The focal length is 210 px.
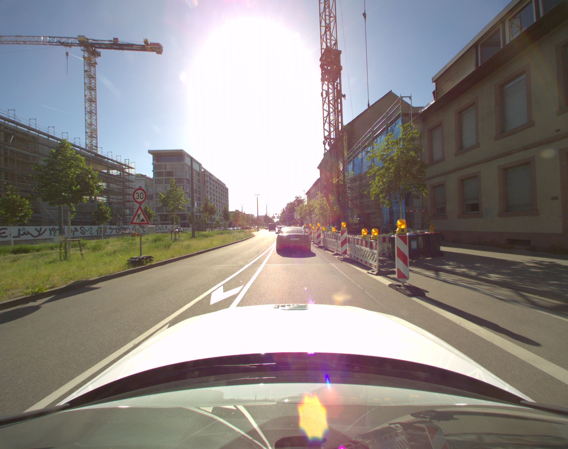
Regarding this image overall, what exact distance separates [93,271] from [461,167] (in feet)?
56.0

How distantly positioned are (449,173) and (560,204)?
214 inches

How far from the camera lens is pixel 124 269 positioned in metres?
6.93

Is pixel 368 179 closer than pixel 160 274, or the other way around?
pixel 160 274

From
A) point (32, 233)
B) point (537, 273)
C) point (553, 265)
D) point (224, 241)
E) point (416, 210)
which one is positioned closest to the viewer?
point (537, 273)

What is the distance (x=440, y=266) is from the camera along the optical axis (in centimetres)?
748

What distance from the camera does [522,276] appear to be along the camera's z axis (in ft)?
18.4

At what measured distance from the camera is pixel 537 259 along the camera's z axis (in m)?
7.21

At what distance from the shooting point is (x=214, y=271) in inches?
280

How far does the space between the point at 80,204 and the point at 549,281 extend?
17468 millimetres

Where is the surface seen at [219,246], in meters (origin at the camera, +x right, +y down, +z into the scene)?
(-4.64, 1.57, 14.41)

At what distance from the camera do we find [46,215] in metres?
41.5

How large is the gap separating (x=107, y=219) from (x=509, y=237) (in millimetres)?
41308

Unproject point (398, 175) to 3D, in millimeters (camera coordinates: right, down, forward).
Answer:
(5567, -2394, 10748)

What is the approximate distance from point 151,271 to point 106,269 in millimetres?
1227

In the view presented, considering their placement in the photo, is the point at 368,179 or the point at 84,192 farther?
the point at 368,179

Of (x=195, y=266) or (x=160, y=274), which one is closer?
(x=160, y=274)

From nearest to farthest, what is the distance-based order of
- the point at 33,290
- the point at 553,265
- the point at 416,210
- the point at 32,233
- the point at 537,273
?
1. the point at 33,290
2. the point at 537,273
3. the point at 553,265
4. the point at 416,210
5. the point at 32,233

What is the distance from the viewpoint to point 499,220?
390 inches

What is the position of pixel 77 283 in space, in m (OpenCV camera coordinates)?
(-5.25, 1.48, 5.30)

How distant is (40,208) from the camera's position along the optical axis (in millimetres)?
38859

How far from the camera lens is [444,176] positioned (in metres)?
13.1

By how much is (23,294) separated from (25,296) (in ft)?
1.26
